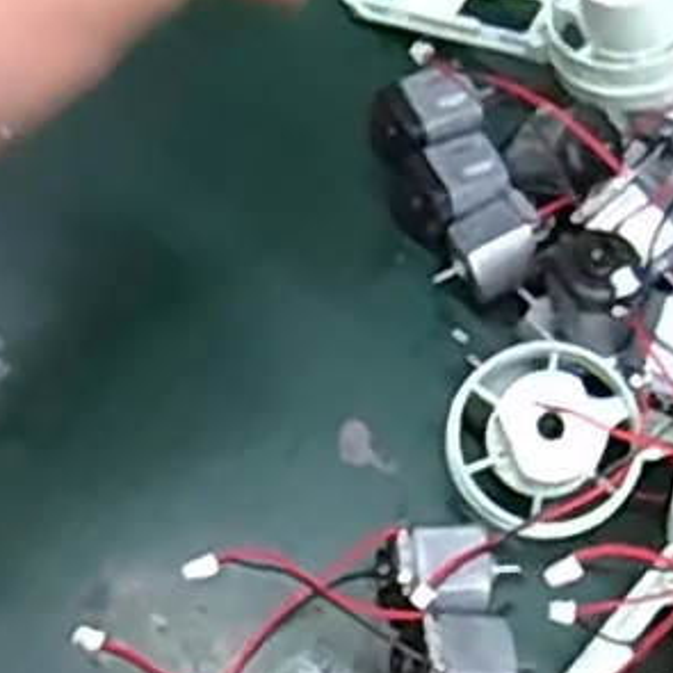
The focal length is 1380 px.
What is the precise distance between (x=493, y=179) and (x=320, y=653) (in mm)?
113

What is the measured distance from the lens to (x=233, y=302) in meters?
0.321

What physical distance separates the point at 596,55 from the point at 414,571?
4.83 inches

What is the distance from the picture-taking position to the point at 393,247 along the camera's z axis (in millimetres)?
325

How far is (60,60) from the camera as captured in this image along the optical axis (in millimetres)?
199

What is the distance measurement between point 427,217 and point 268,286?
0.133 ft

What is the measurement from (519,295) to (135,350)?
0.290 ft

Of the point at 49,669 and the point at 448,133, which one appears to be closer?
the point at 49,669

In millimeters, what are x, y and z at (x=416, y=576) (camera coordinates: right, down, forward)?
(16, 48, 276)

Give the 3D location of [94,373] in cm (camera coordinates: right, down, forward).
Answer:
(-5.5, 0.8, 31.3)

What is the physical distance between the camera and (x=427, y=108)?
0.322 meters

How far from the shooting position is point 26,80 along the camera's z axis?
199 millimetres

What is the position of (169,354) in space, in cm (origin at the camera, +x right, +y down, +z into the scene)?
(-3.8, 0.4, 31.6)

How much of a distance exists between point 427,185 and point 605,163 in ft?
0.132

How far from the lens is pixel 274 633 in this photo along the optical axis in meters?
0.288

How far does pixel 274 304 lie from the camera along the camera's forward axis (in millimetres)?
321

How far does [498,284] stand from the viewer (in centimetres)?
30.8

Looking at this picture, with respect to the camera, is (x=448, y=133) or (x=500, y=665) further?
(x=448, y=133)

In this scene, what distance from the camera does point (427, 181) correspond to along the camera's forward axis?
0.313 m
